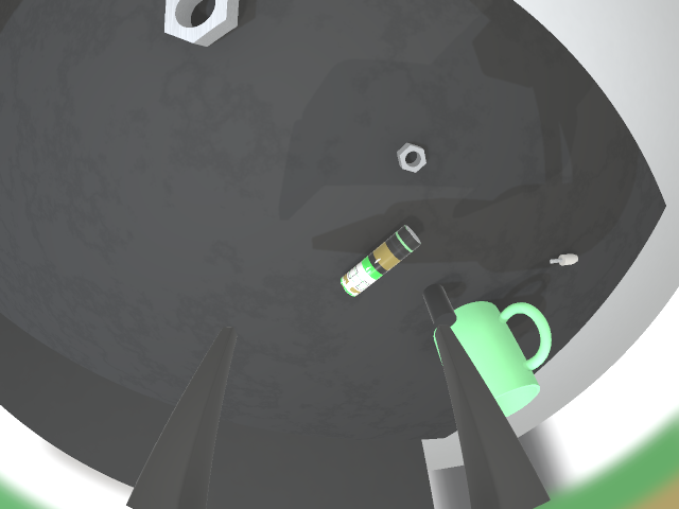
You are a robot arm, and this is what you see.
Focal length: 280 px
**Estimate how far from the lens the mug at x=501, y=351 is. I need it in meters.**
0.195 meters

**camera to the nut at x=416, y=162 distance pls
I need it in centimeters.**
16.6 centimeters

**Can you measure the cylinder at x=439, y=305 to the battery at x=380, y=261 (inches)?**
2.6 inches

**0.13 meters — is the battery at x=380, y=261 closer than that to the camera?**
No

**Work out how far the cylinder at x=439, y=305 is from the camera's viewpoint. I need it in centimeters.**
20.9 centimeters

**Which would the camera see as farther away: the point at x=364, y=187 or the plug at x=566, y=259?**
The plug at x=566, y=259

